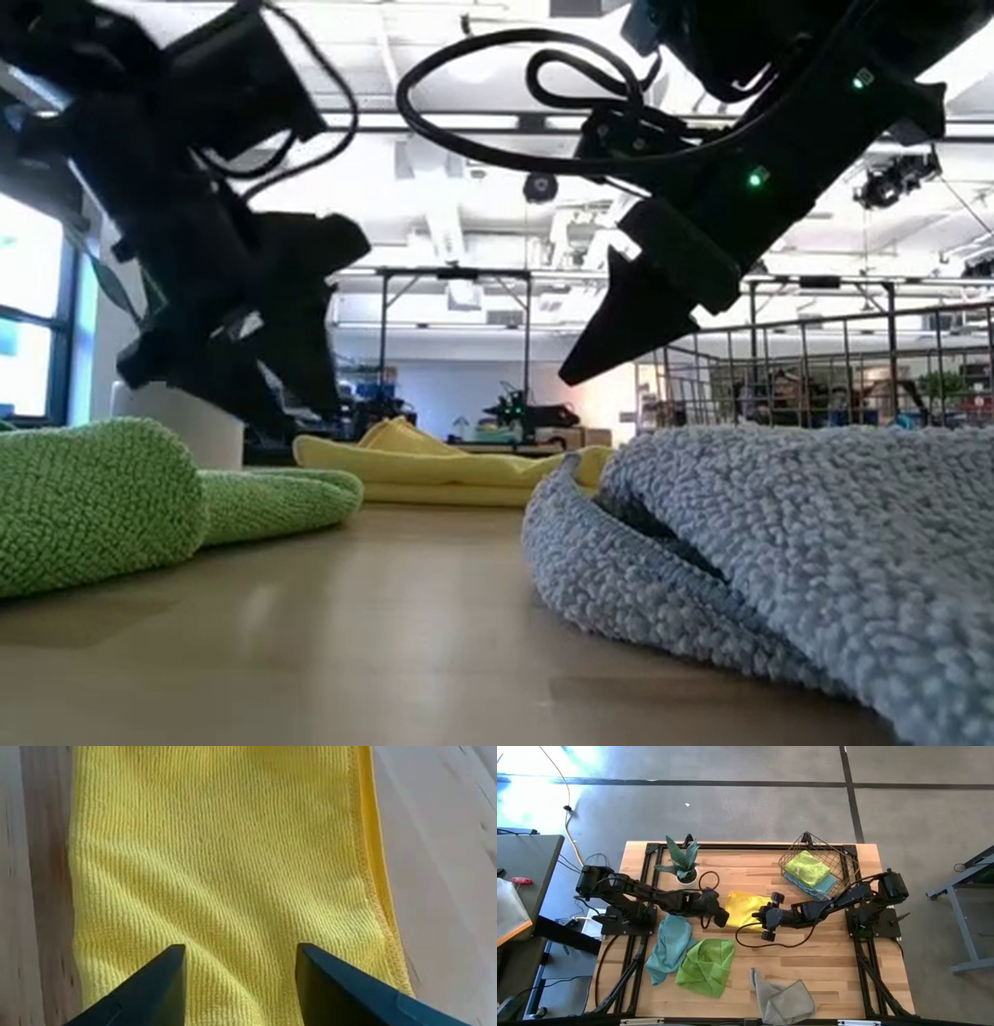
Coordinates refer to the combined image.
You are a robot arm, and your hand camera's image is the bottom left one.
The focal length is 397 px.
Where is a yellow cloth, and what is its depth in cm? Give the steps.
Pixel: (226, 855)
Edges: (73, 905), (393, 905)
Size in pixels = 393 - 73 = 320 px
Physical size: about 16.5 cm
Depth = focal length * physical size / size in pixels = 397 * 16.5 / 320 = 20.5 cm
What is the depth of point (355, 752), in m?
0.250
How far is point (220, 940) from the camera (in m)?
0.185
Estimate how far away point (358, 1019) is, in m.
0.071
